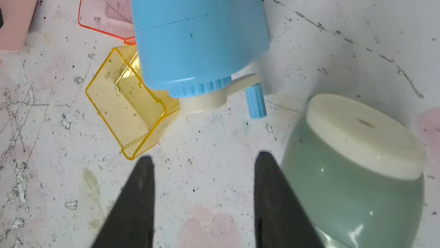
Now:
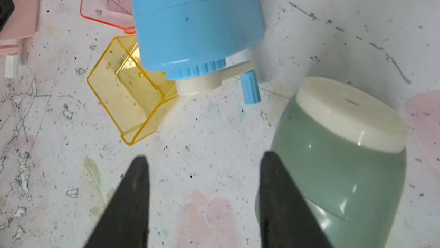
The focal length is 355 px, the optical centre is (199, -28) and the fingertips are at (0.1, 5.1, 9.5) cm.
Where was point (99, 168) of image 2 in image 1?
[98, 180]
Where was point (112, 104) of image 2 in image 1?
[111, 115]
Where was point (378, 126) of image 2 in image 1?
[394, 152]
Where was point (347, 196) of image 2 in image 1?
[361, 224]
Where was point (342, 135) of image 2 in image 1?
[357, 161]
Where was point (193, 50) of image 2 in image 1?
[198, 68]
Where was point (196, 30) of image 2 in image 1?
[201, 47]
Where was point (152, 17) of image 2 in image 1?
[154, 32]
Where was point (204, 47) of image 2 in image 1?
[209, 65]
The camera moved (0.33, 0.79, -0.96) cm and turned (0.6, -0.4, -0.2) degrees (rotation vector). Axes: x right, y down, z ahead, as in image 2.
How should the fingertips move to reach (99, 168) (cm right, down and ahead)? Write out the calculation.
Same point in image 1: (98, 180)
Lens distortion: small
With the camera's turn undone = (98, 180) rotated by (-0.6, 0.4, 0.2) degrees = (99, 184)
Disparity in y = 184 - 168 = 16 px
Pixels from centre = 184 - (-28) = 212 px
Depth = (focal length * move down - pixels from centre * move ahead) / disparity = (355 * 0.79 - 212 * (-0.96)) / 16 = (280.45 - (-203.52)) / 16 = 483.97 / 16 = 30.2 cm
Right of the camera ~ -8.5 cm
Down from the camera ~ 15.6 cm
From the fingertips = (right, down, depth) - fingertips = (-8.5, 15.6, 30.2) - (0.1, 5.1, 9.5) = (-8.6, 10.5, 20.7) cm
Between the fingers? no
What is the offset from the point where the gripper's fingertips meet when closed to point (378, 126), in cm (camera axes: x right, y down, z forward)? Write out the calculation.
Same point in image 1: (394, 152)
Lens distortion: small
With the camera's turn undone = (394, 152) rotated by (-0.6, 0.4, 0.2) degrees = (398, 158)
Disparity in y = 158 - 126 = 32 px
Pixels from centre = 158 - (-28) = 186 px
Depth = (focal length * move down - pixels from centre * move ahead) / disparity = (355 * 0.79 - 186 * (-0.96)) / 32 = (280.45 - (-178.56)) / 32 = 459.01 / 32 = 14.3 cm
Right of the camera ~ 7.2 cm
Down from the camera ~ 5.8 cm
From the fingertips = (right, down, depth) - fingertips = (7.2, 5.8, 14.3) - (0.1, 5.1, 9.5) = (7.1, 0.7, 4.8) cm
Between the fingers? no
